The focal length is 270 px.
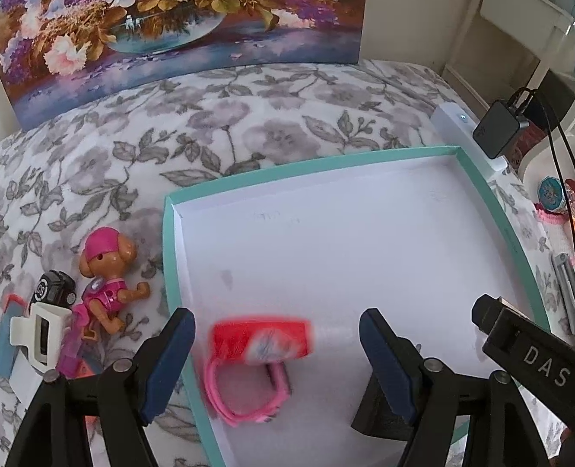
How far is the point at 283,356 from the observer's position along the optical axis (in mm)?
138

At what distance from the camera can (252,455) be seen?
12.6cm

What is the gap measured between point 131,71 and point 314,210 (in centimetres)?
33.5

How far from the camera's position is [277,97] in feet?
0.93

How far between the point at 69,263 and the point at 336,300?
0.23m

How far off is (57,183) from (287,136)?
26.9 centimetres

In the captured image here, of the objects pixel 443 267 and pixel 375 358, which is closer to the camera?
pixel 375 358

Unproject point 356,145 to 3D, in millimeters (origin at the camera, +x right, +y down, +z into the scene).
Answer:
(71, -90, 255)

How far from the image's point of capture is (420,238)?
0.21 metres

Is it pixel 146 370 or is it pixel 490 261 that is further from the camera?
pixel 490 261

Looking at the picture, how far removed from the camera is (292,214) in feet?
0.68

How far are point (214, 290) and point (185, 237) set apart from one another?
0.05 meters

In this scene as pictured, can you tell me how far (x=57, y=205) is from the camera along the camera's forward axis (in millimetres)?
202

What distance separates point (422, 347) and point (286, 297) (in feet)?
0.36

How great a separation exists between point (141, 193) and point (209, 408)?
0.19 metres

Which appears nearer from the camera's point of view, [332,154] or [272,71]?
[332,154]

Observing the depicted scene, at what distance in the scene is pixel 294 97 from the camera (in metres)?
0.29

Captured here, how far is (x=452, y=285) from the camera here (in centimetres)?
18.8

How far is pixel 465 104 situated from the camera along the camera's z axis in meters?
0.35

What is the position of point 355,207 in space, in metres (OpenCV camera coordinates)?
(0.057, -0.022, 0.216)

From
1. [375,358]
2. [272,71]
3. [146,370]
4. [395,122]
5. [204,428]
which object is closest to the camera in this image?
[146,370]

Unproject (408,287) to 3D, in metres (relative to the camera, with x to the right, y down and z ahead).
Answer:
(0.094, 0.041, 0.186)

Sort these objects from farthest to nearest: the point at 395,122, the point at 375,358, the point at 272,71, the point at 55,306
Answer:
1. the point at 272,71
2. the point at 395,122
3. the point at 55,306
4. the point at 375,358
